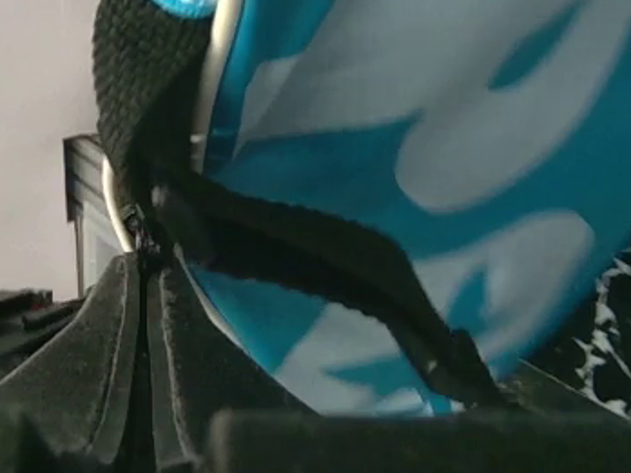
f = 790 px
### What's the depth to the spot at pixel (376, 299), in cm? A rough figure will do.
16 cm

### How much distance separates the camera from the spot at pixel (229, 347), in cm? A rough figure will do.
10 cm

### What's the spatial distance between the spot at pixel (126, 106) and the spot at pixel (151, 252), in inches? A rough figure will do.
1 in

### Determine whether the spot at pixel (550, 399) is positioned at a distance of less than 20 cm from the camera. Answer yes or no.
No

